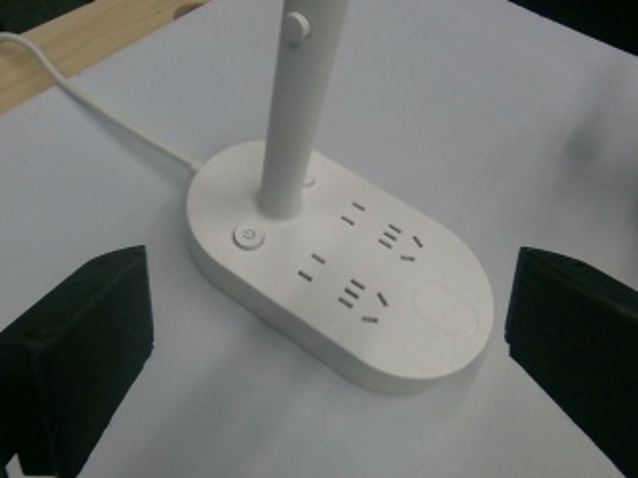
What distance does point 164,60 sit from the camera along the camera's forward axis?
0.33 m

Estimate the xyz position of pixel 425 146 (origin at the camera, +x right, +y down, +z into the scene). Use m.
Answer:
(0.080, -0.070, 0.332)

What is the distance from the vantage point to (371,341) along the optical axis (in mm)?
207

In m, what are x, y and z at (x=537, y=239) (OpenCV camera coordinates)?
(0.147, 0.001, 0.302)

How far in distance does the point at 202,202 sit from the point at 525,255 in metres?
0.18

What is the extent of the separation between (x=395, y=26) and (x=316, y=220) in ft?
0.87

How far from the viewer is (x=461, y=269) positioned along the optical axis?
23.9 centimetres

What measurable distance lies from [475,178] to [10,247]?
0.30 m

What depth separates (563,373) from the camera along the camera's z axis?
0.09 metres

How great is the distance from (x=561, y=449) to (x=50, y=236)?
0.30 m

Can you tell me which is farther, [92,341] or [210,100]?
[210,100]

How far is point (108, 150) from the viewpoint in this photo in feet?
0.90

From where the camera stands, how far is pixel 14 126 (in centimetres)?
27.3

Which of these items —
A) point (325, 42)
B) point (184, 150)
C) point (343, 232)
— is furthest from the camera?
point (184, 150)

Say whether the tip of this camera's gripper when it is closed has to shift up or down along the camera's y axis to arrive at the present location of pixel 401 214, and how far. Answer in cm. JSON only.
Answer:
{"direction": "up", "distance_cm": 2.2}

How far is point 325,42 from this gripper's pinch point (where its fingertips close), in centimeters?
8.3

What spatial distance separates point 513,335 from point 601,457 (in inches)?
7.51

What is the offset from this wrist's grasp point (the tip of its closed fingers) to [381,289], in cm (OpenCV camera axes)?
(3.0, 1.8, 10.9)

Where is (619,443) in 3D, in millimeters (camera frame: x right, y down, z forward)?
(49, 33, 74)

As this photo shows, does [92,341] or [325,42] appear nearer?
[92,341]

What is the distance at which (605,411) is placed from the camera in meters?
0.08

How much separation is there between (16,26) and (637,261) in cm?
169.8

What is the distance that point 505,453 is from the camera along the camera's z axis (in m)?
0.22

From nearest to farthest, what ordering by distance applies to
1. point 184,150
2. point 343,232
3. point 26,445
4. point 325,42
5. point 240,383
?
point 26,445
point 325,42
point 240,383
point 343,232
point 184,150

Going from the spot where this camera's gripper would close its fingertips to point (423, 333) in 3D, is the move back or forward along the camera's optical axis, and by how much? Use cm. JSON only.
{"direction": "forward", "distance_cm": 10.0}

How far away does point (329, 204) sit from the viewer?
247 mm

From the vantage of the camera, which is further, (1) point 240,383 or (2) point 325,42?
(1) point 240,383
